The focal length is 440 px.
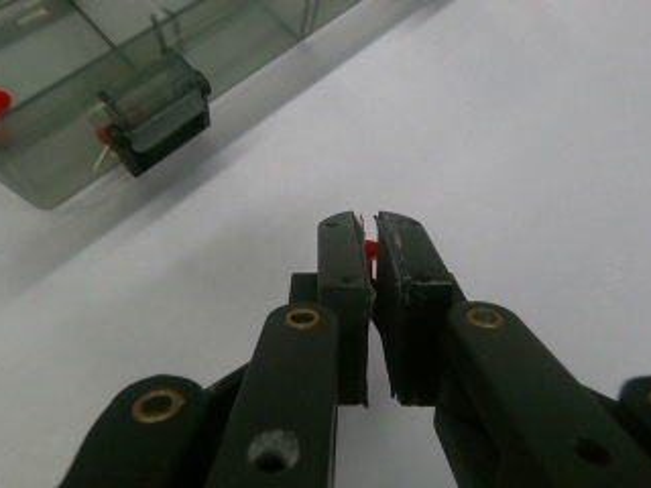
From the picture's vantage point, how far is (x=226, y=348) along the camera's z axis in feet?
0.393

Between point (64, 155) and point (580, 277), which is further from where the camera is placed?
point (580, 277)

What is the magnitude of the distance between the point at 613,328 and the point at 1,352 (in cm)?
17.7

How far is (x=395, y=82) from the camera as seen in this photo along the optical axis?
152mm

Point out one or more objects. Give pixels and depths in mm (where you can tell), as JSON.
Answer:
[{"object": "open compartment box", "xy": [53, 104], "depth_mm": 88}, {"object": "red pushpin", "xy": [373, 253]}]

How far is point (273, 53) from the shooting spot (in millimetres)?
138

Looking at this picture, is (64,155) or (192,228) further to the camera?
(192,228)

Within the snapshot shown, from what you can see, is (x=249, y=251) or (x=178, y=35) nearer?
(x=178, y=35)

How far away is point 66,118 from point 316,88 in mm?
79

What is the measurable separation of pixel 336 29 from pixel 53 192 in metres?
0.105

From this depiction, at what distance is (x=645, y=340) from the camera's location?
0.142m

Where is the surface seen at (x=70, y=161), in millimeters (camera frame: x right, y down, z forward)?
(-61, -20, 105)

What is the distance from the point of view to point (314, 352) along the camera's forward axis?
0.212 feet

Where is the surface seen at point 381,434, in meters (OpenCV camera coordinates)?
(0.015, 0.052, 0.120)

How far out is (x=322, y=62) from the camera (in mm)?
150

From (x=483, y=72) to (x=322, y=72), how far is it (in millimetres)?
59

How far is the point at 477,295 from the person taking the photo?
136 millimetres

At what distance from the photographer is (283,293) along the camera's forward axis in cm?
12.6
